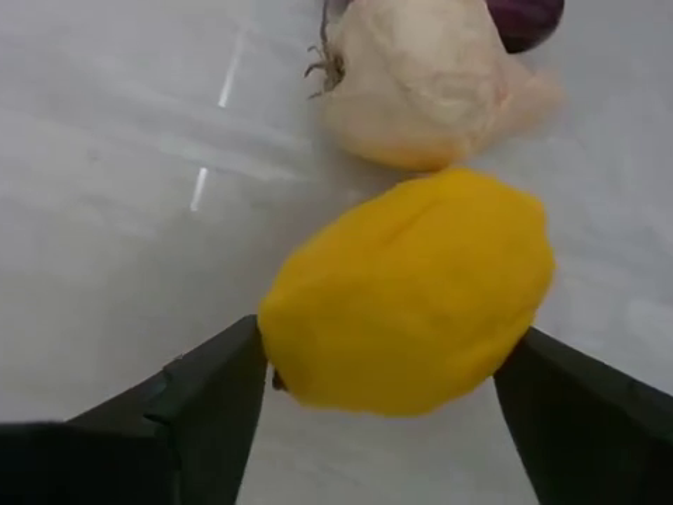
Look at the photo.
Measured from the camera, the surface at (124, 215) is 12.2 centimeters away.
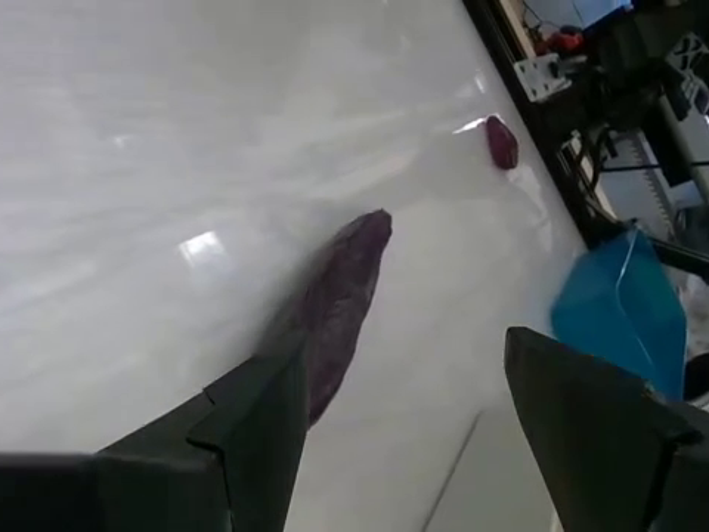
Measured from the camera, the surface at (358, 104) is 34.7 centimeters away.
